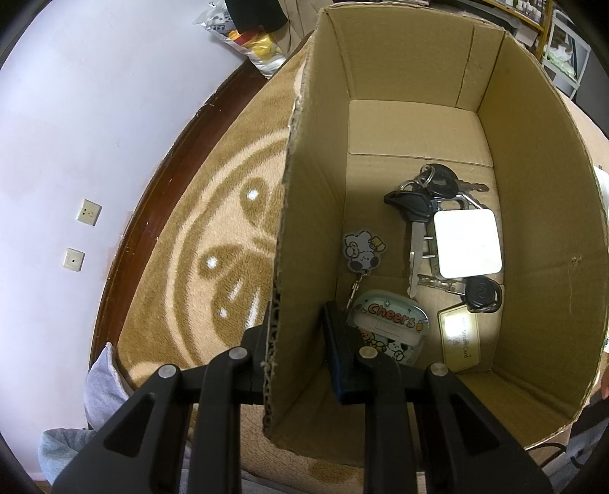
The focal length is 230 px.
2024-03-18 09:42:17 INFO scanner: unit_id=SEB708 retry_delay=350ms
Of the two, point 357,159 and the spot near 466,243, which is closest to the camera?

The spot near 466,243

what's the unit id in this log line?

SEB708

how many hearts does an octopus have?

three

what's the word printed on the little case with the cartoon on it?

cheers

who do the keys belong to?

can't tell from the photo

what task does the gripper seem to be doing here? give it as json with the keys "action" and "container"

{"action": "picking up or placing small items", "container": "cardboard box"}

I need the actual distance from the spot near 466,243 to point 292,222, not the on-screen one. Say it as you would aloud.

Twelve centimetres

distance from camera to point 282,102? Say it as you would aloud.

Twenty-five centimetres

